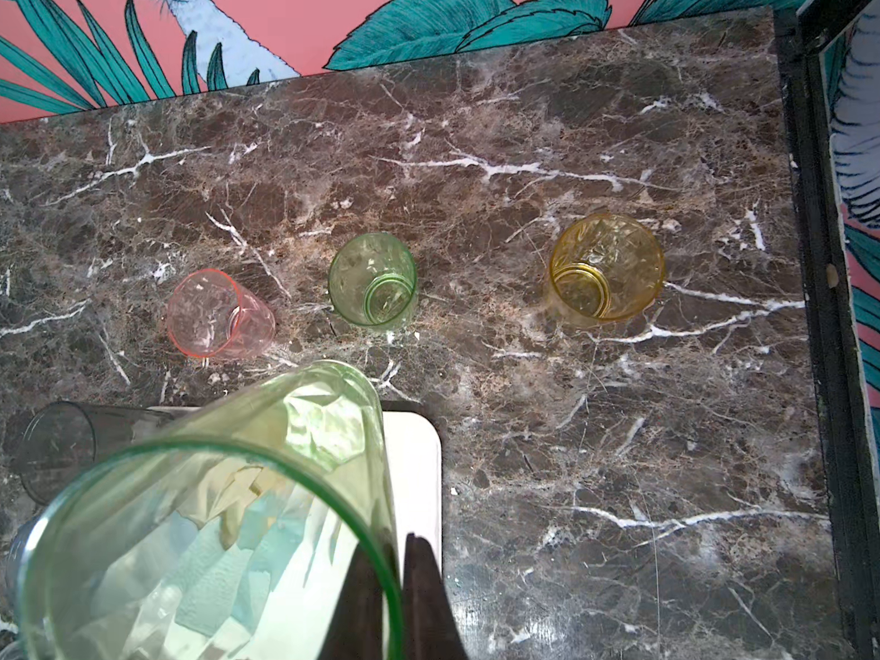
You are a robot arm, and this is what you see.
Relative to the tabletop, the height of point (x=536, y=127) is 0.0 centimeters.
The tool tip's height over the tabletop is 31.0 centimeters.
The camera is 40.8 centimeters above the tabletop.
